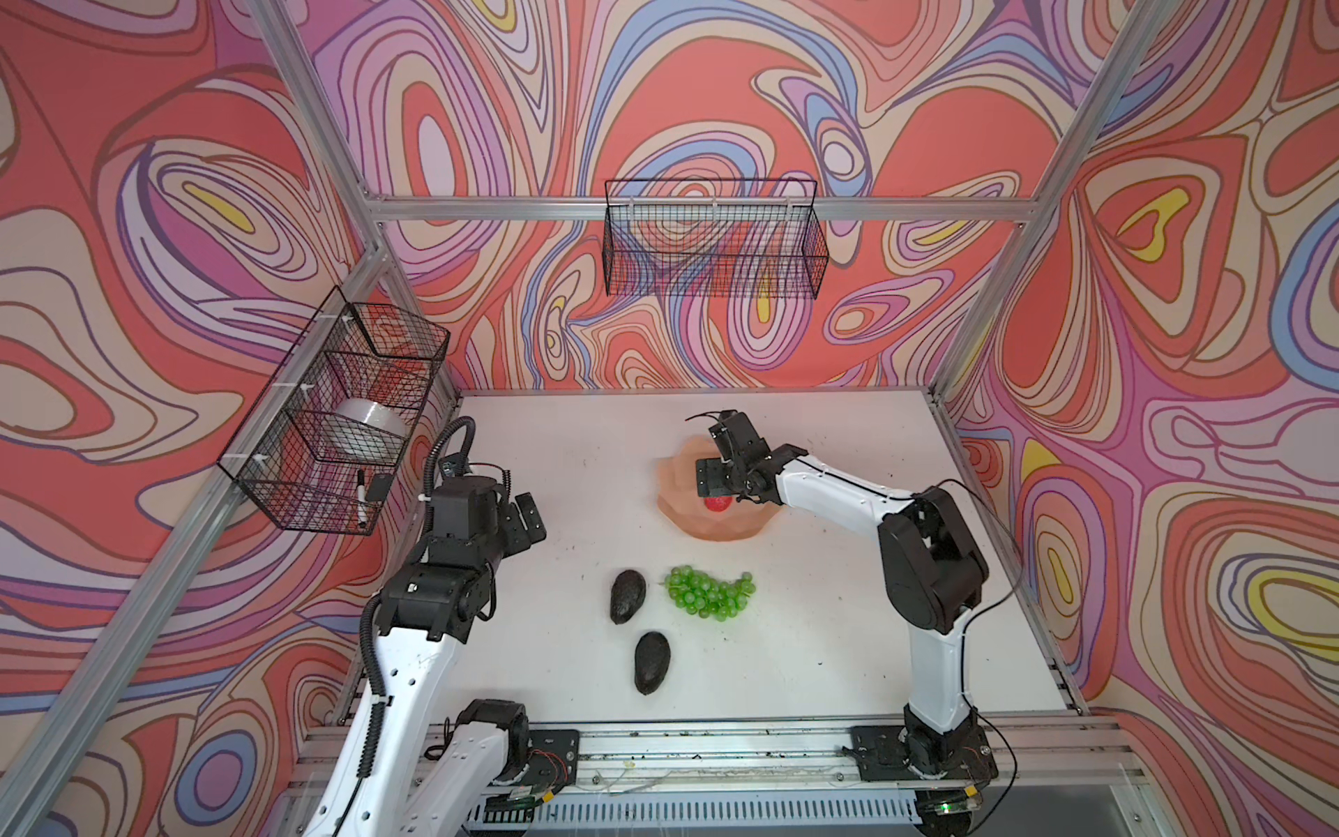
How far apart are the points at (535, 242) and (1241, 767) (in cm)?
128.3
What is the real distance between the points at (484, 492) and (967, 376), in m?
1.116
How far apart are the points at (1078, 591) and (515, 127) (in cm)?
121.0
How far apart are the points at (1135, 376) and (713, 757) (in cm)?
83.6
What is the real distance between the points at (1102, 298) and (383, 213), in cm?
120.2
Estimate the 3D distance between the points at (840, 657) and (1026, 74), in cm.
97.3
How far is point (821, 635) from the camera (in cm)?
87.3
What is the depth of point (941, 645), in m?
0.561
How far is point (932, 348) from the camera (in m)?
1.205
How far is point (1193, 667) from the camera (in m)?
0.662
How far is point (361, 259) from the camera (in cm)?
91.8
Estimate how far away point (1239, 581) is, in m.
0.609
